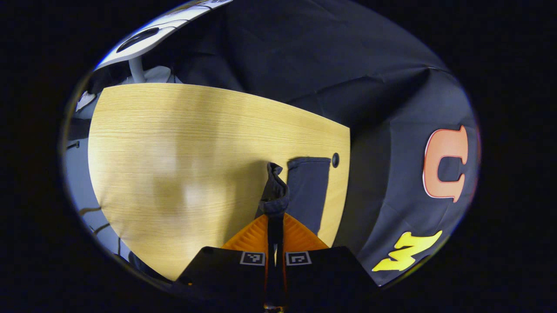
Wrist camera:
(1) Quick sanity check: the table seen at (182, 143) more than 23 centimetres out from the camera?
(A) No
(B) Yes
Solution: A
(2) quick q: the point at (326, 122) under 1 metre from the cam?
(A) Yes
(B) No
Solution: A
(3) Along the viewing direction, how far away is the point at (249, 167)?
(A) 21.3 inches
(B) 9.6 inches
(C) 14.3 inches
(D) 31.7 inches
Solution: B
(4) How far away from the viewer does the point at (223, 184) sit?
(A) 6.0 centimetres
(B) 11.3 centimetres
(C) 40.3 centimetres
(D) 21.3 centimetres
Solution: D
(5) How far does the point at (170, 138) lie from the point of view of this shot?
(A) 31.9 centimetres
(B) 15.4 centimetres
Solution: B
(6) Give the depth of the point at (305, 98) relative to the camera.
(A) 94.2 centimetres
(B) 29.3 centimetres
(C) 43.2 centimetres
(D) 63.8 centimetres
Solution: D
